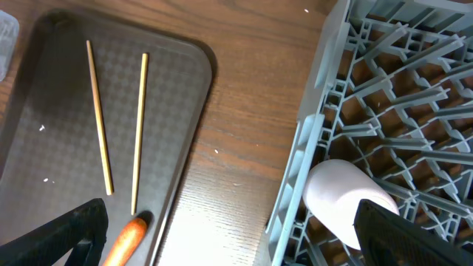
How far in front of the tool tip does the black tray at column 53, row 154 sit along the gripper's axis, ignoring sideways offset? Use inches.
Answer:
10.0
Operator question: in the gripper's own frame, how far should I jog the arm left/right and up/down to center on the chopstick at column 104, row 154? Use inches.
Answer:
left: 7.9 and down: 4.4
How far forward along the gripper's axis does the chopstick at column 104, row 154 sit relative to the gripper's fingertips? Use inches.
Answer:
9.6
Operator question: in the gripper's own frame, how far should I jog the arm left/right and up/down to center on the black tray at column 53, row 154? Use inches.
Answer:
left: 11.3 and down: 4.6
